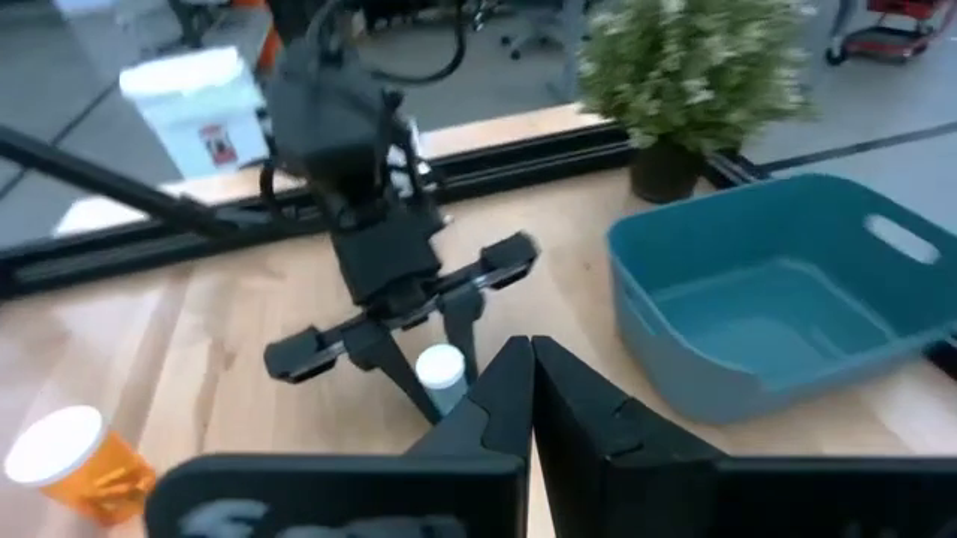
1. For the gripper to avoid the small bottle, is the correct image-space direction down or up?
up
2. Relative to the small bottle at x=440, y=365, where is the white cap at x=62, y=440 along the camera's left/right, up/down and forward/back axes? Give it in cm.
left: 20.8, down: 4.3 and forward: 0.7
